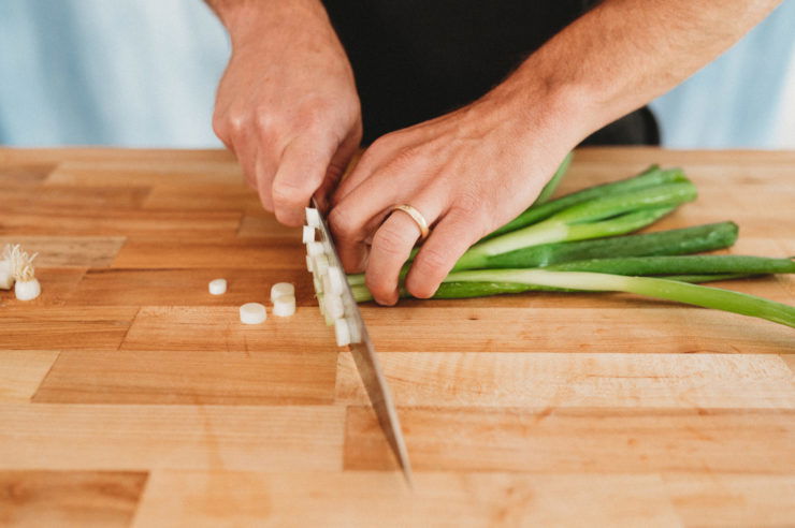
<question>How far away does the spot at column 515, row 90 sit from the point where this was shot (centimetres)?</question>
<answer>64.5 cm</answer>
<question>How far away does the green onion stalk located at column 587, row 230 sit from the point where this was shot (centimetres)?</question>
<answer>68.0 cm</answer>
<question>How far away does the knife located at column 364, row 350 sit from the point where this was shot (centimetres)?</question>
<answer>55.3 cm</answer>
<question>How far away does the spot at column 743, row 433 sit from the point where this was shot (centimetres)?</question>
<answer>54.1 cm</answer>
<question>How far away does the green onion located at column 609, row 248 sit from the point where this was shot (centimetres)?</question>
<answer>66.6 cm</answer>
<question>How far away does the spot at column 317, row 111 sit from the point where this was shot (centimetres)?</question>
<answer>65.4 cm</answer>
